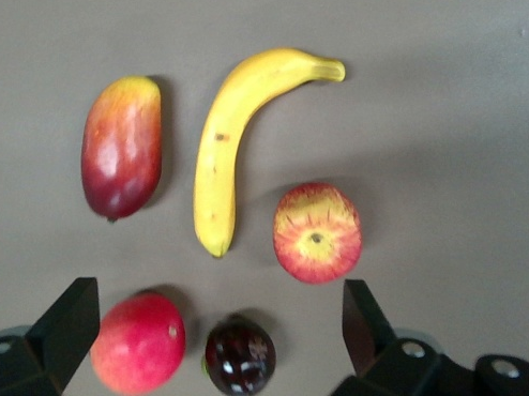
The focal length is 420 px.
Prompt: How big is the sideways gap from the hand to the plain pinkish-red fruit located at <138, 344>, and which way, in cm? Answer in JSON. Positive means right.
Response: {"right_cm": -7.6}

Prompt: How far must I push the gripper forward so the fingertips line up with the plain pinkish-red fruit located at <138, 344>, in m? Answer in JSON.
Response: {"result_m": 0.156}

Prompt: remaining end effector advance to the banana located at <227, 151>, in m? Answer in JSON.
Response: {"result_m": 0.169}

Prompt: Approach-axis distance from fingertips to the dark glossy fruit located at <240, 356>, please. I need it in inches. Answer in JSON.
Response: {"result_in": 6.2}

